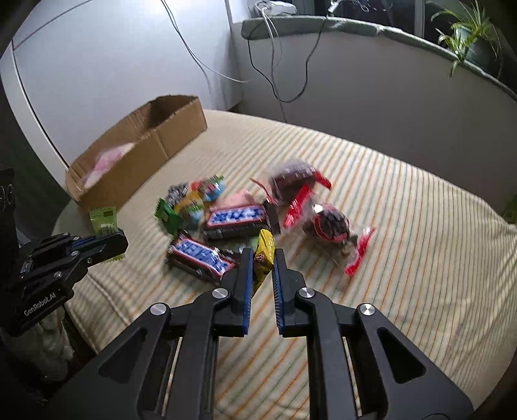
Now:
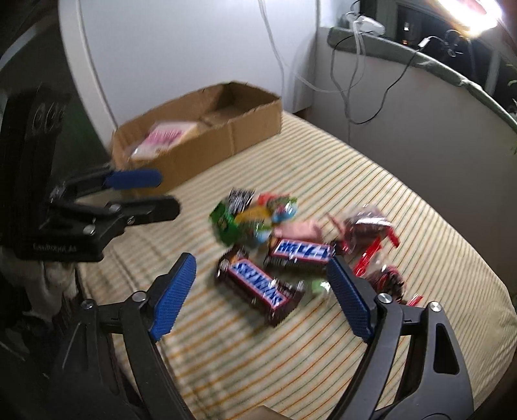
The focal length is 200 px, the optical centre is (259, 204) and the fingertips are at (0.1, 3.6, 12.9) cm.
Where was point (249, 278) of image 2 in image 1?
[191, 253]
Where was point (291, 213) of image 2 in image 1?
[221, 189]
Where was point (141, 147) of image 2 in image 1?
[91, 176]
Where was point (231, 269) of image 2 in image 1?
[176, 250]
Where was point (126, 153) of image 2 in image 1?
[79, 185]
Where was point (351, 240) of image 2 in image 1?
[277, 194]
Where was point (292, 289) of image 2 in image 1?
[235, 253]
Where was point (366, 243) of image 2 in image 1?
[294, 192]
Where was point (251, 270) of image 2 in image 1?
[192, 245]
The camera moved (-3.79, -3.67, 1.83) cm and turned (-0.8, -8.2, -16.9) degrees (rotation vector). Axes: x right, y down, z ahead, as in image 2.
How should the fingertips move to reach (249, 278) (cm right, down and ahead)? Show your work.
Same point in image 1: (191, 253)
Lens distortion: small
Without the rotation = (191, 253) rotated by (0.8, 8.2, 16.9) degrees = (211, 231)
Shift in y = 231 − 278 = -47 px
Pixels from centre = 231 − 204 = 27 px
Depth = (focal length × move down − pixels from centre × move ahead) / shift = (200 × (-3.67) − 27 × 1.83) / (-47) = (-734 − 49.41) / (-47) = -783.41 / (-47) = 16.7 cm
Right of the camera ≈ -0.9 cm
Down from the camera ≈ 6.6 cm
From the fingertips = (right, down, depth) − fingertips = (-0.9, 6.6, 16.7) − (0.1, 3.6, 12.9) = (-1.0, 3.0, 3.8) cm
Would the fingertips close on that exact spot? no
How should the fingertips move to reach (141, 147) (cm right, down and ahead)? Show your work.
Same point in image 1: (91, 176)
Lens distortion: too large to triangulate
Depth ≈ 25.5 cm
Right of the camera ≈ -18.0 cm
Down from the camera ≈ -8.6 cm
From the fingertips = (right, down, depth) − fingertips = (-18.0, -8.6, 25.5) − (0.1, 3.6, 12.9) = (-18.1, -12.2, 12.6) cm
Would the fingertips close on that exact spot? no
